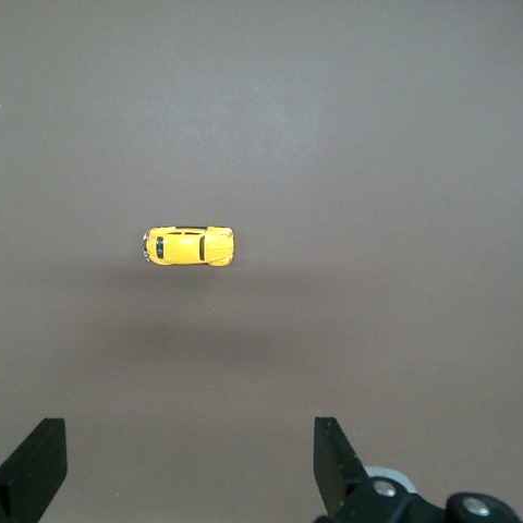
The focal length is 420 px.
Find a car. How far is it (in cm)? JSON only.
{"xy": [189, 246], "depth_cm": 49.4}
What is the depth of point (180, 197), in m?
0.517
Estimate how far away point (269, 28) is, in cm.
47.8
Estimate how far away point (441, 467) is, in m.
0.584
